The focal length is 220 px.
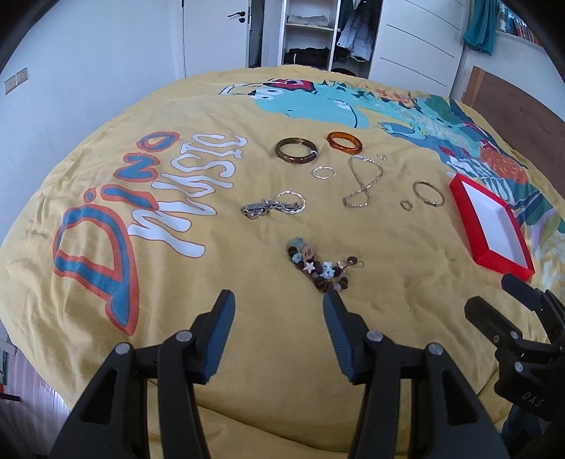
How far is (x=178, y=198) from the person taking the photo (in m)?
0.25

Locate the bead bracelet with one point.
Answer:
(320, 265)

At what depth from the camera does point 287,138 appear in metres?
0.38

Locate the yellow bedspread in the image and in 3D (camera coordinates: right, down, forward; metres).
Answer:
(247, 353), at (-0.026, 0.094, 0.158)

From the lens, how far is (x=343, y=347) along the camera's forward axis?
0.248ft

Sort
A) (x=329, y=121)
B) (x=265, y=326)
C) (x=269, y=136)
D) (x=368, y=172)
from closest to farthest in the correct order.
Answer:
(x=265, y=326) < (x=368, y=172) < (x=269, y=136) < (x=329, y=121)

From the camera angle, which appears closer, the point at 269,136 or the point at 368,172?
the point at 368,172

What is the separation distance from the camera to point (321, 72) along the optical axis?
35.20 inches

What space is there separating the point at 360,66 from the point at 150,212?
201.0cm

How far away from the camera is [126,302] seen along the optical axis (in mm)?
166

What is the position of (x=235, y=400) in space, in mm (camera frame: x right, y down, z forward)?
(-34, 126, 131)

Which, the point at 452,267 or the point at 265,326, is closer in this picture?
the point at 265,326

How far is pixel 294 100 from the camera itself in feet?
1.81

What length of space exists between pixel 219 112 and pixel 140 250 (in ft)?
1.33

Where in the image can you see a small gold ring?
(406,205)

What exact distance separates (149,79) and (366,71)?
1885 mm

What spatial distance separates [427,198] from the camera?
324 mm

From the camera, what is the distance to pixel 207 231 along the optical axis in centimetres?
23.0

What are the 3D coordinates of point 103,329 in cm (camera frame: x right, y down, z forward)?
(-16.9, 8.8, 14.2)

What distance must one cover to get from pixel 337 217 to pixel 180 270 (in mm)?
196
